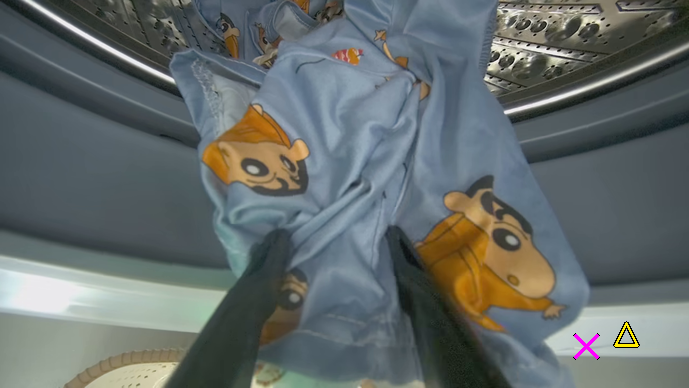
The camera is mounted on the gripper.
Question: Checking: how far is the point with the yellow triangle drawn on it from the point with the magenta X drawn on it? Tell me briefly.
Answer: About 18 millimeters.

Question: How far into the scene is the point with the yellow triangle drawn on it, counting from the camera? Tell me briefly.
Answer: I'd say 118 millimeters.

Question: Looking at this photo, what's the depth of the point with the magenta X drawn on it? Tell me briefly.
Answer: 124 millimeters, roughly.

